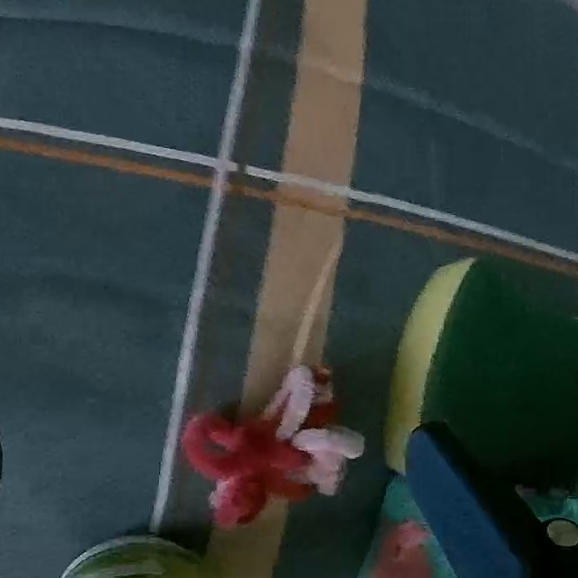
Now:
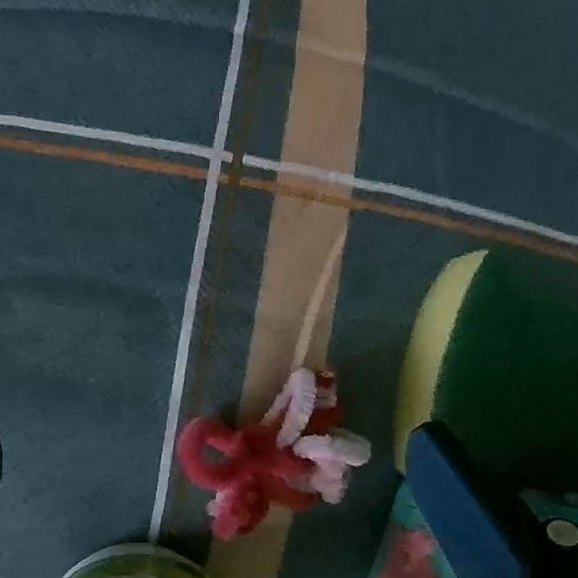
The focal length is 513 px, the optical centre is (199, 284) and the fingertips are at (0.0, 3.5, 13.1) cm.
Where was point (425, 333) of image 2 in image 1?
[415, 336]
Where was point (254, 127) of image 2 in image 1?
[257, 138]
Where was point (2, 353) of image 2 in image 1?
[9, 351]
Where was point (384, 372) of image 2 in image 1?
[378, 373]
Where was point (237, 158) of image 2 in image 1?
[241, 168]
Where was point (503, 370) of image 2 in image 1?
[490, 371]
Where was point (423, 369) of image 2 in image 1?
[413, 370]
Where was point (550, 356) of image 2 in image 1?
[534, 360]
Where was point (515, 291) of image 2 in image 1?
[502, 299]
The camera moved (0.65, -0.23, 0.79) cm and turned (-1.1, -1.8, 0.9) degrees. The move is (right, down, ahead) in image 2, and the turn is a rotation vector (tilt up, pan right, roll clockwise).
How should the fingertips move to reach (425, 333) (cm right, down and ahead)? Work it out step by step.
Match in image 1: (415, 336)
Lens distortion: large, but it has little effect on this depth
Without the rotation = (415, 336) rotated by (1.1, 1.8, -0.9) degrees = (435, 323)
Shift in x = 435 - 425 = 10 px
Pixels from centre = 435 - 199 = 236 px
Depth = (focal length * move right - pixels from centre * move ahead) / shift = (513 * 0.65 - 236 * 0.79) / 10 = (333.45 - 186.44) / 10 = 147.01 / 10 = 14.7 cm
Right of the camera: about 7.0 cm
Down from the camera: about 1.5 cm
From the fingertips = (right, down, depth) - fingertips = (7.0, 1.5, 14.7) - (0.0, 3.5, 13.1) = (7.0, -2.0, 1.6) cm
Between the fingers? no
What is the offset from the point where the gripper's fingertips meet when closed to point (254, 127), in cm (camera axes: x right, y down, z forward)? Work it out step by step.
Match in image 1: (257, 138)
Lens distortion: small
Without the rotation = (257, 138) rotated by (1.1, 1.8, -0.9) degrees = (271, 126)
Shift in x = 271 - 254 = 17 px
Pixels from centre = 271 - 199 = 72 px
Depth = (focal length * move right - pixels from centre * move ahead) / shift = (513 * 0.65 - 72 * 0.79) / 17 = (333.45 - 56.88) / 17 = 276.57 / 17 = 16.3 cm
Right of the camera: about 1.8 cm
Down from the camera: about -5.2 cm
From the fingertips = (right, down, depth) - fingertips = (1.8, -5.2, 16.3) - (0.0, 3.5, 13.1) = (1.8, -8.7, 3.2) cm
Between the fingers? no
